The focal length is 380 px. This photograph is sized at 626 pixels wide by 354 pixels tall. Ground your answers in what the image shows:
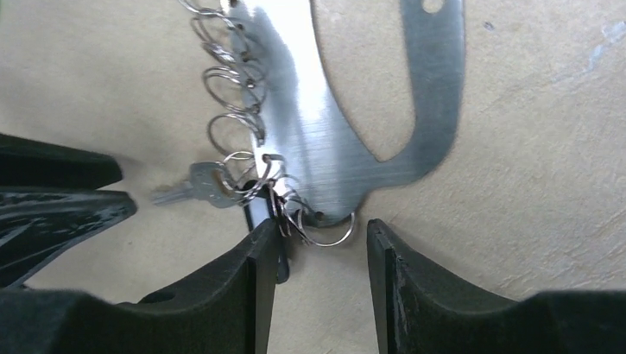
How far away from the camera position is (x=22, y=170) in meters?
0.134

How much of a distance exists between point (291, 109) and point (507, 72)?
0.078 meters

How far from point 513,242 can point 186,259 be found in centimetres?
15.0

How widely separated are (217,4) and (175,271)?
130mm

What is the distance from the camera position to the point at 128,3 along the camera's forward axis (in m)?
0.160

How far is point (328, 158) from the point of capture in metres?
0.151

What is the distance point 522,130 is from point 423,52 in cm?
4.4

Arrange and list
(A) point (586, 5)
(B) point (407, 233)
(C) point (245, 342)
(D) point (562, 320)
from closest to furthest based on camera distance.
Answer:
(D) point (562, 320) < (C) point (245, 342) < (A) point (586, 5) < (B) point (407, 233)

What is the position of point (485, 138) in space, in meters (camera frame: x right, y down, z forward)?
(0.061, -0.014, 0.130)

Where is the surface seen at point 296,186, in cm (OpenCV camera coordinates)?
(-0.7, 0.4, 15.9)

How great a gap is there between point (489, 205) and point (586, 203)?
3.2 centimetres

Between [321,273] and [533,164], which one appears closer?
[533,164]

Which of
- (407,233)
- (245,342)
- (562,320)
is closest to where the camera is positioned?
(562,320)

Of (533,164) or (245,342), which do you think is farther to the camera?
(533,164)

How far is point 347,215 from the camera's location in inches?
6.12

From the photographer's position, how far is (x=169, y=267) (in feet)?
0.642

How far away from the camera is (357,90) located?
0.140 meters

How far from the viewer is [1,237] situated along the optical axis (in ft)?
0.401

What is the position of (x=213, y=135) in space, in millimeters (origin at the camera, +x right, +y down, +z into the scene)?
(-43, -18, 165)

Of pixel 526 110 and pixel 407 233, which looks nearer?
pixel 526 110

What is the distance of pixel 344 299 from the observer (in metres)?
0.168

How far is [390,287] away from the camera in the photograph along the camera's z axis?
90 millimetres

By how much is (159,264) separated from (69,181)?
6.7 centimetres
